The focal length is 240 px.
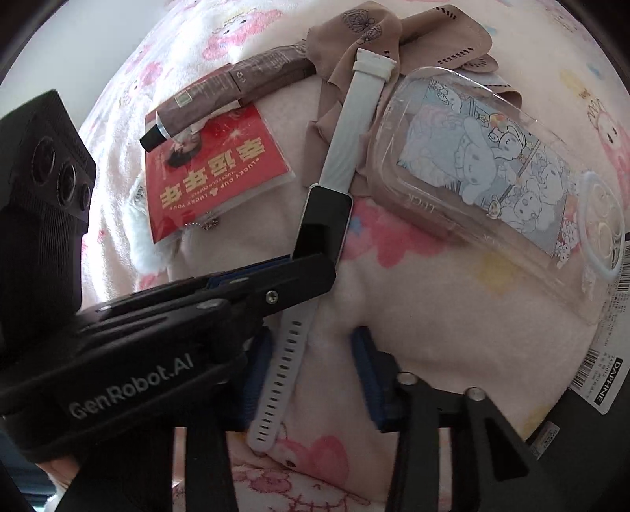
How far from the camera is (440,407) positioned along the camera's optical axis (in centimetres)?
6.4

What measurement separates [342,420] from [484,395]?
0.216ft

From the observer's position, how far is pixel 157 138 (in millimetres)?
116

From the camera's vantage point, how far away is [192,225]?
5.44 inches

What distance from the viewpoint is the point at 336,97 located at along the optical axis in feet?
0.362

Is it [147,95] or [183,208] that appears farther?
[147,95]

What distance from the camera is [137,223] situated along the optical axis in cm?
13.3

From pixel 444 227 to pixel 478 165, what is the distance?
3.1 centimetres

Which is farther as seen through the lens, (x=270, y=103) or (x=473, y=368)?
(x=270, y=103)

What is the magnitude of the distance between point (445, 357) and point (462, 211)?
6.1 centimetres

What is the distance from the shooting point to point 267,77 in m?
0.115

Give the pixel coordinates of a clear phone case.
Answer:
(500,177)

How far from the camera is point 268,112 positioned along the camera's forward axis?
12.4 centimetres

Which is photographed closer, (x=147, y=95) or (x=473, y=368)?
(x=473, y=368)

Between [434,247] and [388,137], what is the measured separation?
0.165 feet

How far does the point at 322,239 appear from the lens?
10.8 cm

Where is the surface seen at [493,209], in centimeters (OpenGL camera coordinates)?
(7.1, 2.3, -7.3)

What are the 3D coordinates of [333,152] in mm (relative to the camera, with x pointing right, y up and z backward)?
(10, 53, -101)
